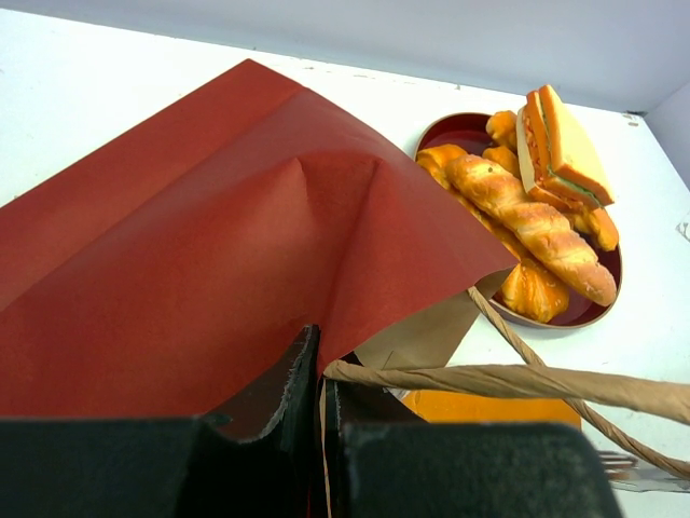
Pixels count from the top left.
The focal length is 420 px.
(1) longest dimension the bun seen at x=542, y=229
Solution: 21 cm
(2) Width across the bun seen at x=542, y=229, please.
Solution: 5 cm
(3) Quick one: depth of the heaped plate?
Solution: 55 cm
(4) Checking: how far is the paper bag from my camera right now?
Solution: 21 cm
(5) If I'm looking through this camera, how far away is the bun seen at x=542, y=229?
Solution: 42 cm
